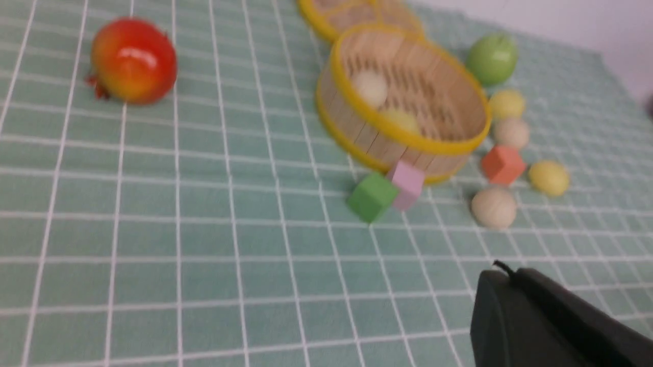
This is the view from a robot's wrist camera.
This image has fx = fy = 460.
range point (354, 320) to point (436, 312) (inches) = 3.5
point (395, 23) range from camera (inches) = 29.3
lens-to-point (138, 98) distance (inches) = 17.3
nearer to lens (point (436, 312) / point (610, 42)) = point (436, 312)
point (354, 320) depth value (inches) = 15.9
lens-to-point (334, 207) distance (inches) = 18.8
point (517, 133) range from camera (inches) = 26.0
